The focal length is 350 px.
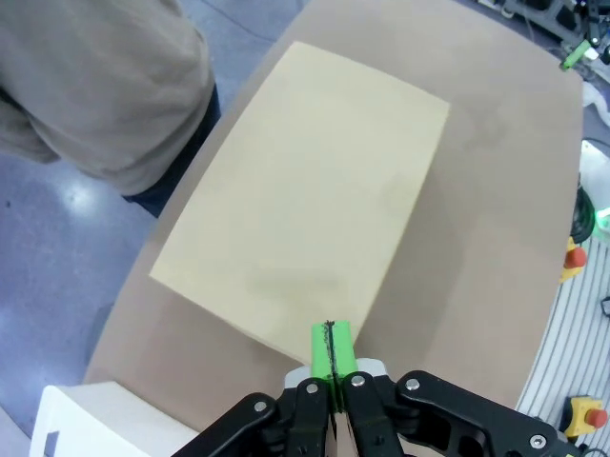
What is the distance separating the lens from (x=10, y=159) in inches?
63.84

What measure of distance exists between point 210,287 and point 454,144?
1.356 ft

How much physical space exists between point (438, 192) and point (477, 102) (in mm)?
197

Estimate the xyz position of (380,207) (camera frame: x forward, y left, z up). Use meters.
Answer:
(0.348, -0.077, 0.028)

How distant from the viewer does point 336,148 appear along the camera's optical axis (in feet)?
1.19

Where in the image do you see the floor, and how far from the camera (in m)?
(58, 209), 1.528 m

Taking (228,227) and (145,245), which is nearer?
(228,227)

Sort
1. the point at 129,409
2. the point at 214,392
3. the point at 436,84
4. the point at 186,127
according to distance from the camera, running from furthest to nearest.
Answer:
the point at 186,127 → the point at 436,84 → the point at 214,392 → the point at 129,409

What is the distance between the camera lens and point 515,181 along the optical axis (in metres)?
0.48

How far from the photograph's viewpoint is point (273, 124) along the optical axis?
0.37 meters

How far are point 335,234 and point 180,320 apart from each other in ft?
0.83

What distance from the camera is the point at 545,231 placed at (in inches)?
18.18

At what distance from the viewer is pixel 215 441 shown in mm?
81

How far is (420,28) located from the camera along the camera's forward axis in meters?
0.56

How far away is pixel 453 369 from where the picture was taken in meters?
0.42

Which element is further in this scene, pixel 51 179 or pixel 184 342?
pixel 51 179

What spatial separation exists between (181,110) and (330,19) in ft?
1.05

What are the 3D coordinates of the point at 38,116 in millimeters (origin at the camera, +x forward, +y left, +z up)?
(380, 392, 173)
